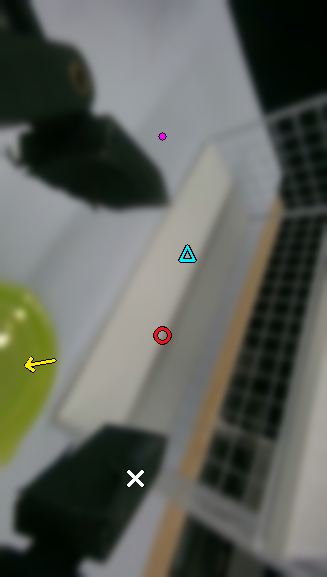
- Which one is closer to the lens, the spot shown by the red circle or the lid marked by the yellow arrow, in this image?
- The lid marked by the yellow arrow
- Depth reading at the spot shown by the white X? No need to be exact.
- About 7 cm
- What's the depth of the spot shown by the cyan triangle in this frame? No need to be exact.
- About 37 cm
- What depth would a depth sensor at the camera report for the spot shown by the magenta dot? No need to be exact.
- About 35 cm
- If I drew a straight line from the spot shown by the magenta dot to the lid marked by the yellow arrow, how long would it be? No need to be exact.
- About 29 cm
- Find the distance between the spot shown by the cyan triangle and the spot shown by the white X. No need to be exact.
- About 32 cm
